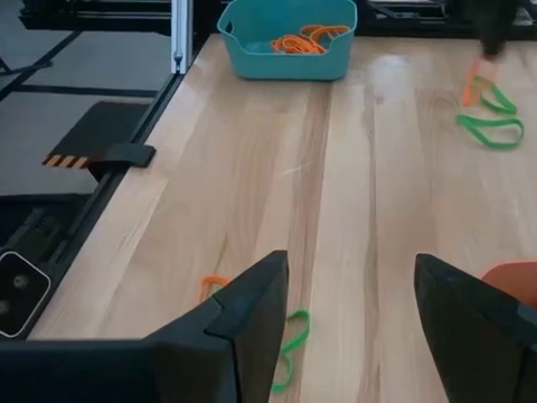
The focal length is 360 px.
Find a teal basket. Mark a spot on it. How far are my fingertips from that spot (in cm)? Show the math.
Where the fingertips would meet: at (356, 265), depth ≈ 10.9 cm
Teal basket: at (255, 21), depth ≈ 46.0 cm
Ahead = object depth - fingertip depth = 46.0 - 10.9 = 35.1 cm
Right of the fingertips ≈ -9.4 cm
Down from the fingertips ≈ -25.0 cm
Total distance = √(ahead² + right² + down²) = √(35.1² + (-9.4)² + (-25.0)²) = 44.1 cm
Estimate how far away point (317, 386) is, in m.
0.216
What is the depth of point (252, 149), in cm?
35.4
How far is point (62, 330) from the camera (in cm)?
24.0
